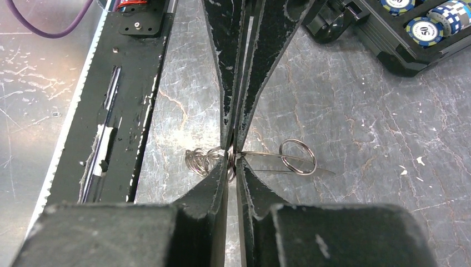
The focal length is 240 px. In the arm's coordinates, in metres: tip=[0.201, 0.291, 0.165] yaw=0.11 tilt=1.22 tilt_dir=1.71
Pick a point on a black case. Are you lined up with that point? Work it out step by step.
Black case: at (406, 58)
Where the gripper would land if it went straight down: (231, 161)
Offset right in the picture ≈ 0.193 m
Offset up in the picture ≈ 0.139 m
Picture right, in the arm's axes = (cos(yaw), sin(yaw)) = (cos(0.11), sin(0.11)) = (0.994, 0.110)
Picture up, in the arm's axes = (-sin(yaw), cos(yaw)) = (-0.110, 0.994)
Move = offset right × picture right + offset up × picture up = 0.193 × (0.994, 0.110) + 0.139 × (-0.110, 0.994) = (0.177, 0.159) m
Goal = tip + move = (0.201, 0.291) + (0.177, 0.159) = (0.378, 0.450) m
Distance to move = √(0.177² + 0.159²) = 0.238 m
Lined up (within 0.02 m)? 0.238 ≥ 0.02, so no
